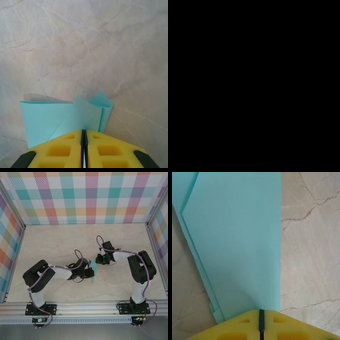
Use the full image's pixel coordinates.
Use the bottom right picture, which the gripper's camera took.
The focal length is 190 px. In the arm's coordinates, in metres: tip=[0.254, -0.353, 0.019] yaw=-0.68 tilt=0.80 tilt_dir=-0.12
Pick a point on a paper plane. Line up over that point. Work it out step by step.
Paper plane: at (238, 227)
Going straight down, the gripper lands at: (256, 318)
Gap right in the image: about -0.012 m
Gap up in the image: about 0.045 m
Image right, in the arm's axes = (cos(yaw), sin(yaw)) = (cos(-0.68), sin(-0.68)) = (0.778, -0.629)
Image up, in the arm's axes = (-sin(yaw), cos(yaw)) = (0.629, 0.778)
Move = gap right * image right + gap up * image up = -0.012 * (0.778, -0.629) + 0.045 * (0.629, 0.778) = (0.019, 0.043) m
Goal = tip + move = (0.254, -0.353) + (0.019, 0.043) = (0.273, -0.310) m
Length of the move = sqrt(0.019^2 + 0.043^2) = 0.047 m
Already lined up (within 0.02 m)? 0.047 >= 0.02, so no
